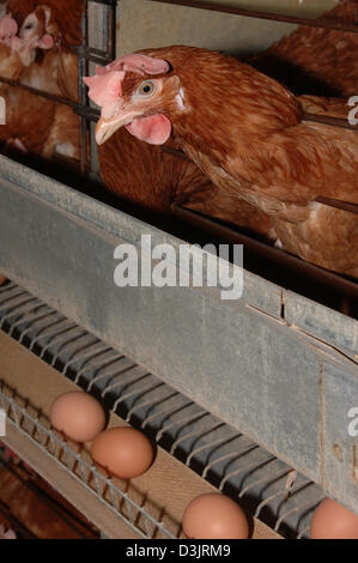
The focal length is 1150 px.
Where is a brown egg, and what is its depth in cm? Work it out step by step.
Pixel: (214, 519)
Edges: (183, 515), (247, 522)
Apparent size = √((247 - 183)² + (522 - 515)²) = 64 px
Real size ≈ 5.2 cm
Depth = focal length · real size / apparent size = 1150 · 5.2 / 64 = 93.4 cm
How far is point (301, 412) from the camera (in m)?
0.795
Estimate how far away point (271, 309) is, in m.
0.789
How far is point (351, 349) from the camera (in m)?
0.749
